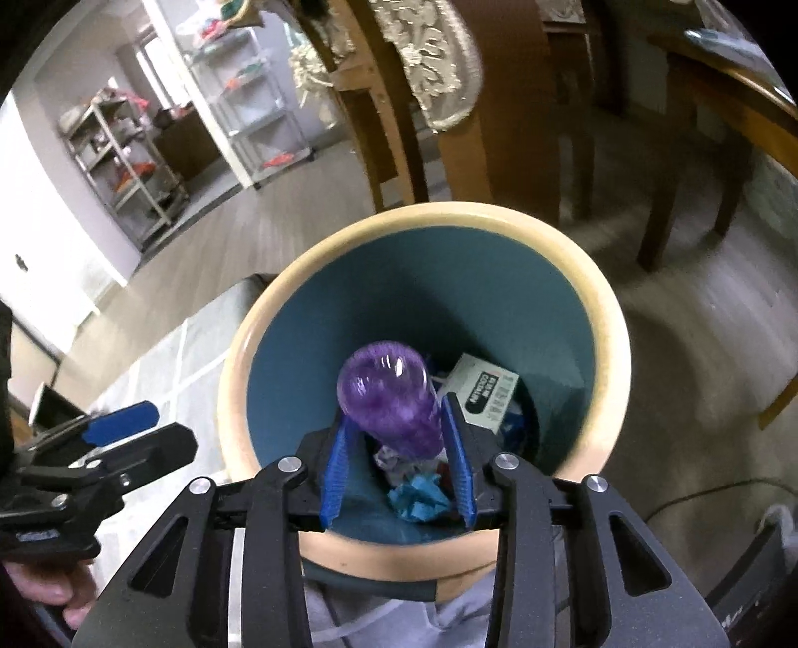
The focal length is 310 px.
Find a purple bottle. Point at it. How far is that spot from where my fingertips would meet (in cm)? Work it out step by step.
Where the fingertips would meet: at (402, 414), depth ≈ 12.9 cm
Purple bottle: at (386, 392), depth ≈ 9.8 cm
Forward = object depth − fingertip depth = 9.8 − 12.9 = -3.1 cm
Right of the fingertips ≈ -0.5 cm
Down from the fingertips ≈ -1.6 cm
Distance = √(forward² + right² + down²) = √((-3.1)² + (-0.5)² + (-1.6)²) = 3.5 cm
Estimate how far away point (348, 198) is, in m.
0.89
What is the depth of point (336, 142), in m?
1.36
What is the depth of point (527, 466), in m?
0.07
